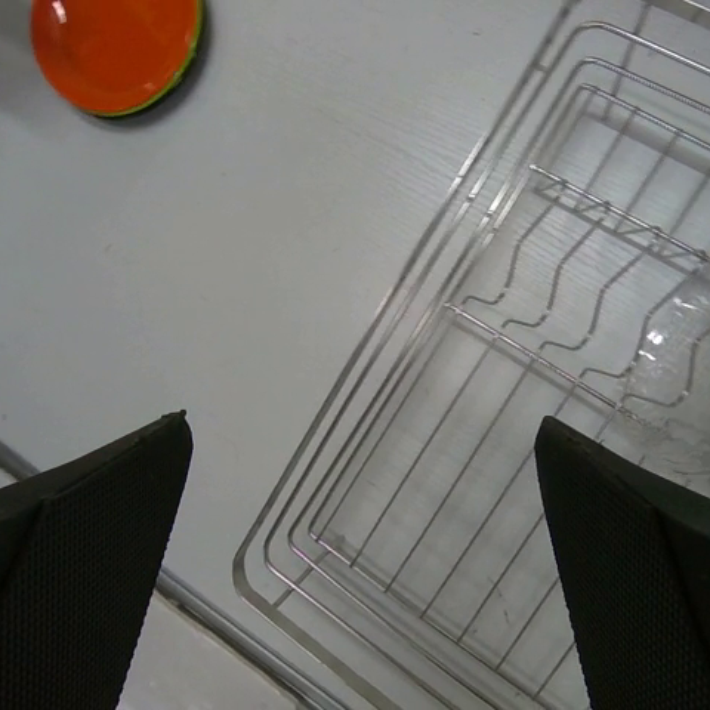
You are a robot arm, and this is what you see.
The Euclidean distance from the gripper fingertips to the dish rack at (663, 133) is 0.353 m.
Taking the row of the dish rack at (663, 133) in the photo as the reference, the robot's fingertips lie below it.
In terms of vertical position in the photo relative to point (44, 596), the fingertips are further up.
